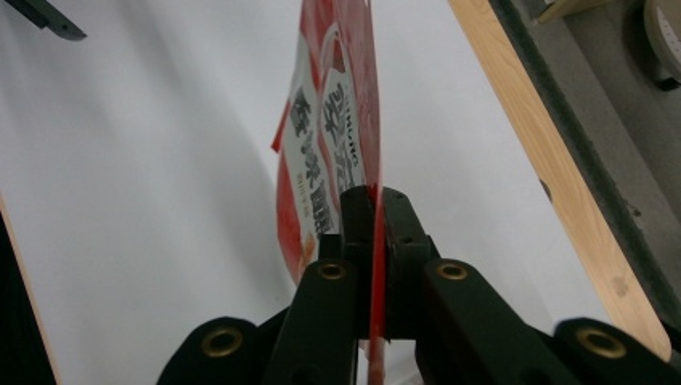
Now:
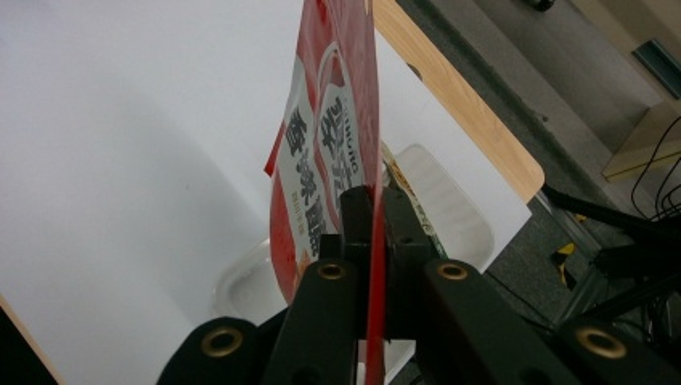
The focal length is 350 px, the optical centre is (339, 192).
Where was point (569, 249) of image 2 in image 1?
hidden
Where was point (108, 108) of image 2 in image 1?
[216, 186]
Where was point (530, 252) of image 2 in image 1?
hidden
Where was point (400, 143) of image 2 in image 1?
[517, 285]
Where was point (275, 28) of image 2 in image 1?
[409, 116]
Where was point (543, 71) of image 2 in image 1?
[649, 158]
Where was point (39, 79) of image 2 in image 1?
[155, 139]
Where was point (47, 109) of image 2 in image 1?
[155, 177]
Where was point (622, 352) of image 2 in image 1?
on the gripper
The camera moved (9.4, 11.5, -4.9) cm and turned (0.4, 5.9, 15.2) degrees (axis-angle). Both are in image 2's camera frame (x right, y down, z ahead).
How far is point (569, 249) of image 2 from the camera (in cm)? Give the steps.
Match in image 1: hidden, so can't triangulate
Depth by eye ~ 124.5 cm
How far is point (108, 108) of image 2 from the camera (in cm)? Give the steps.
Match in image 1: (216, 186)
Lens distortion: small
Without the rotation = (216, 186) rotated by (-0.4, -5.9, -15.2) degrees = (177, 227)
Parallax in y = 227 - 108 = 119 px
Pixels from centre = 227 - 192 = 35 px
Depth = (focal length * move down - pixels from centre * move ahead) / parallax = (350 * 11.5 - 35 * (-4.9)) / 119 = (4025 - (-171.5)) / 119 = 4196.5 / 119 = 35.3 cm
